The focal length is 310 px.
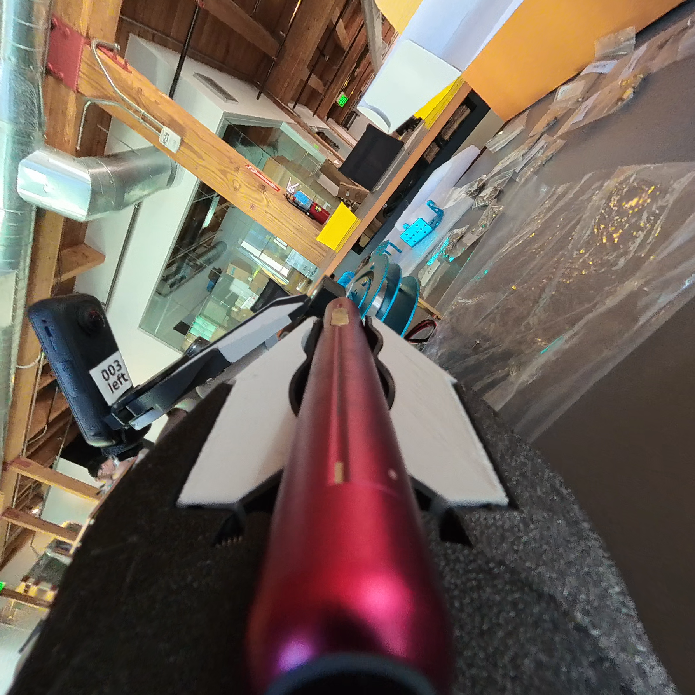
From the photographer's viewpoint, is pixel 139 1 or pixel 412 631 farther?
pixel 139 1

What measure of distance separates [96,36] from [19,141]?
2.895 ft

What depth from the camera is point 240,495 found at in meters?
0.063

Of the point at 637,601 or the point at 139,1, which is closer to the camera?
the point at 637,601

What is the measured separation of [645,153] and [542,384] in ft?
0.487

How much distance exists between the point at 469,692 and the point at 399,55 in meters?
0.613

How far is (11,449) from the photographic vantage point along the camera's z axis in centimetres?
478.1

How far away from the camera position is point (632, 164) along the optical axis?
0.181m

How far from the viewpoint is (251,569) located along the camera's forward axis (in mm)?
49

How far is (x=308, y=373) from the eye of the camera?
10.3 cm

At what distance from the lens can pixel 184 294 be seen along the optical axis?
486.9 cm

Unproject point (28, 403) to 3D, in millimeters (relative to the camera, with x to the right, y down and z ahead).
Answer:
(-4461, 789, 4319)

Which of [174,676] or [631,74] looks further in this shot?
[631,74]

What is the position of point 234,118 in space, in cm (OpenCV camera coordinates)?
(-135.9, -273.8, 377.5)

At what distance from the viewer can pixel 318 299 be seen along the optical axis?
225 mm

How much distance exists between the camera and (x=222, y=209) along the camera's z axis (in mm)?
4778

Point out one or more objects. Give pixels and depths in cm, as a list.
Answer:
- red screwdriver [344, 483]: 5.0 cm

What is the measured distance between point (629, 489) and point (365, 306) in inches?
5.63
